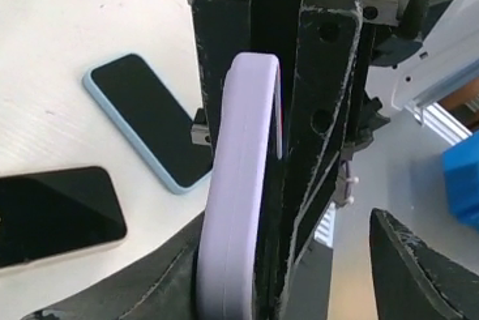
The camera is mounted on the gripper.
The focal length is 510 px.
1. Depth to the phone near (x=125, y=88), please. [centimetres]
~50.2 centimetres
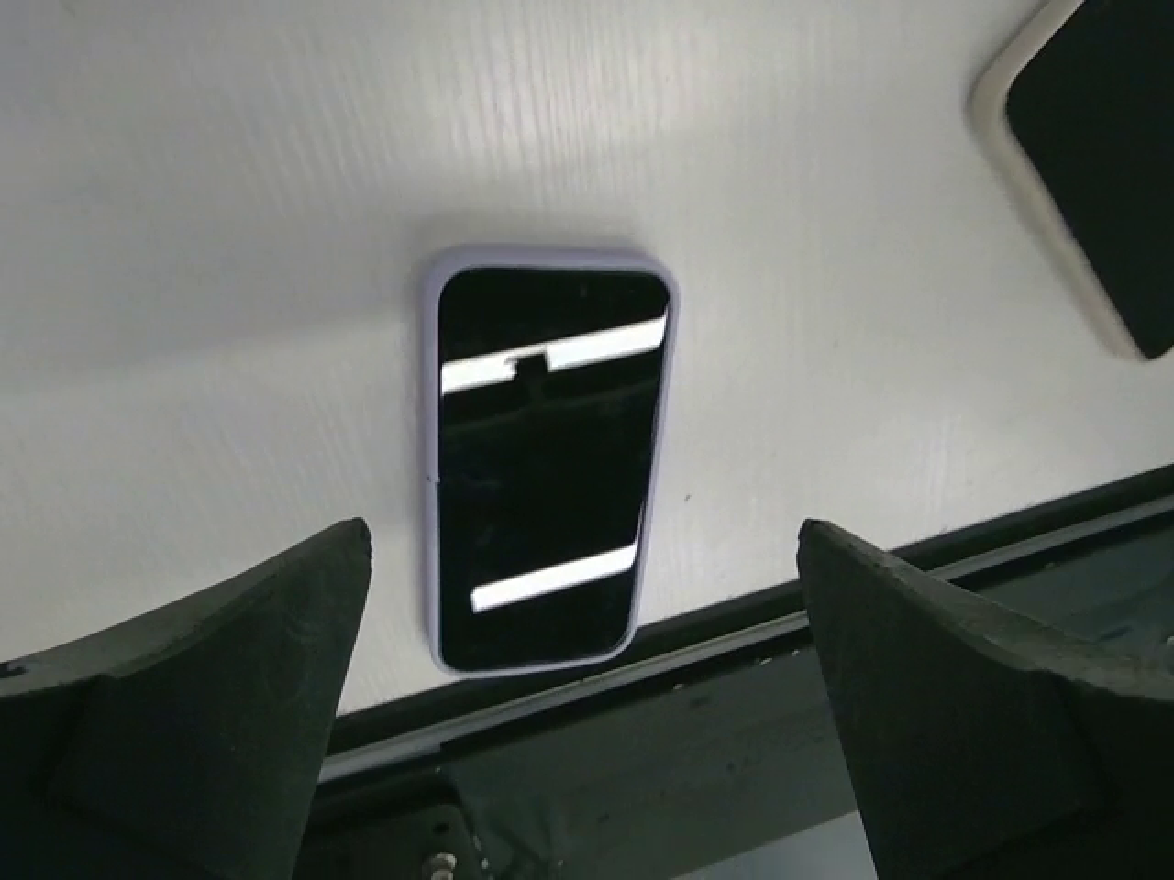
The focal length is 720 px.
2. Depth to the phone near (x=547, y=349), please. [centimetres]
~21.3 centimetres
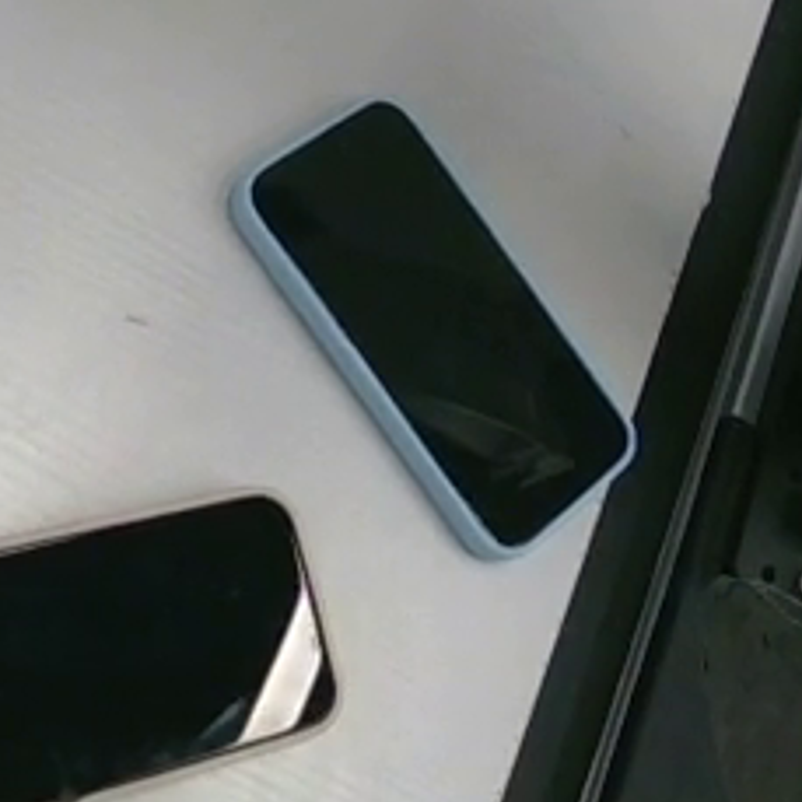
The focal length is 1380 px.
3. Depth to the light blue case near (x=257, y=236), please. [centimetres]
~42.8 centimetres
